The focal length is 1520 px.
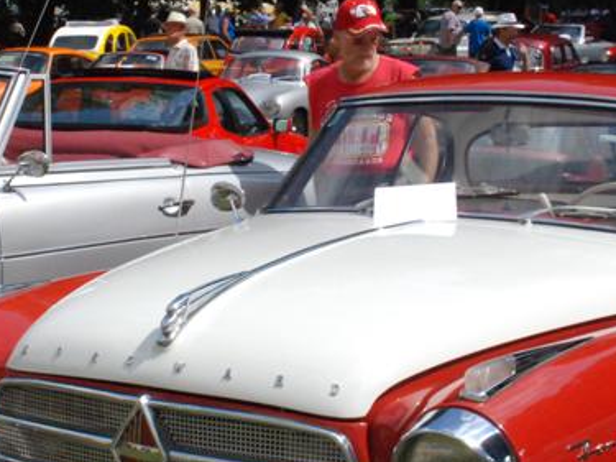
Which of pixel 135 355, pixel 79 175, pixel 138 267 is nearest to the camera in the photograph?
pixel 135 355

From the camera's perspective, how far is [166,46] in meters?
23.5

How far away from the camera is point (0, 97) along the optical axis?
640cm

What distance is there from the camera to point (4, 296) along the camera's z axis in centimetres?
467

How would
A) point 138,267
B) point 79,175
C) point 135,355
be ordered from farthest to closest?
1. point 79,175
2. point 138,267
3. point 135,355

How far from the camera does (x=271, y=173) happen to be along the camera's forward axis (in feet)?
25.0

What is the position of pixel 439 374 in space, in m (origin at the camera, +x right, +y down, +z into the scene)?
(0.31, 0.34, 3.67)

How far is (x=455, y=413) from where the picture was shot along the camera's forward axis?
3.41 metres

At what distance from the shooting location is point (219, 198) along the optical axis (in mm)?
5541

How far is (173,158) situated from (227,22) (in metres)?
26.6

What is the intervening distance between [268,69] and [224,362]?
1788cm

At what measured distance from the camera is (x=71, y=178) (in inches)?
258

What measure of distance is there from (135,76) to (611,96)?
6.29 meters

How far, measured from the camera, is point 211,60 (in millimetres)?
24994

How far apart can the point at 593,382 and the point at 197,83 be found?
7678 millimetres

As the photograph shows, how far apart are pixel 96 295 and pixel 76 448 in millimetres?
530

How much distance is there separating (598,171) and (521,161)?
0.26 m

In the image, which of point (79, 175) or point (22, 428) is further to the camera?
point (79, 175)

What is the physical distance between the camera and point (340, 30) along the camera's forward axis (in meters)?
6.65

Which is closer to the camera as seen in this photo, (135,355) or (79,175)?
(135,355)

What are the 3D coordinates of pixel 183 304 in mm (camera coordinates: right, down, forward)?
(-324, 192, 3928)

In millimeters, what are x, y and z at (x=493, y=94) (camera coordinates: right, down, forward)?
(611, -453, 5133)
